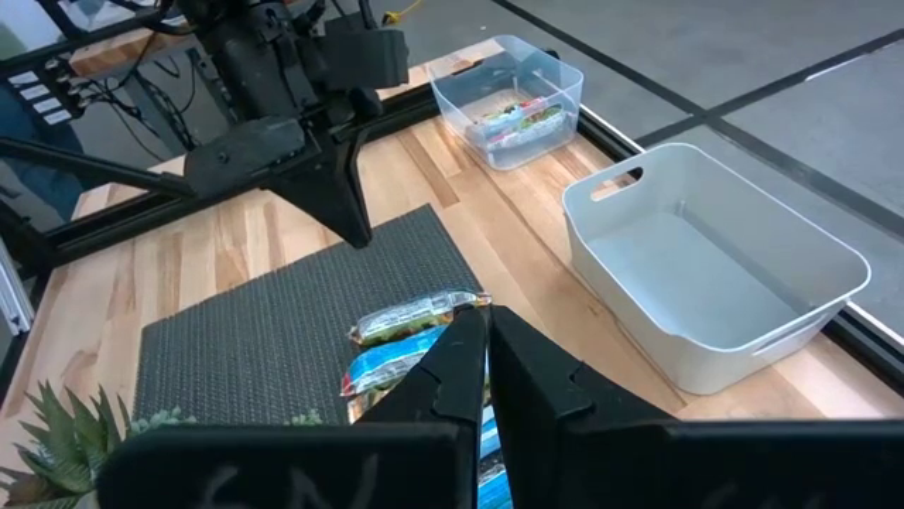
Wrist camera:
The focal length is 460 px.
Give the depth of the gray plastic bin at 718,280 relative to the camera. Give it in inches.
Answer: Maybe 16 inches.
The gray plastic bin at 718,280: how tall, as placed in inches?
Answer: I'd say 3 inches.
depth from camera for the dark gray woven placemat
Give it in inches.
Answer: Somewhere near 18 inches.
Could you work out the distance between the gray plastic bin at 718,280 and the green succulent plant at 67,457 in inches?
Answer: Just about 20 inches.
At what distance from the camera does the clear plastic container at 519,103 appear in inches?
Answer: Somewhere near 27 inches.
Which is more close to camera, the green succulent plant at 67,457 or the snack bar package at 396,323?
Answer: That would be the green succulent plant.
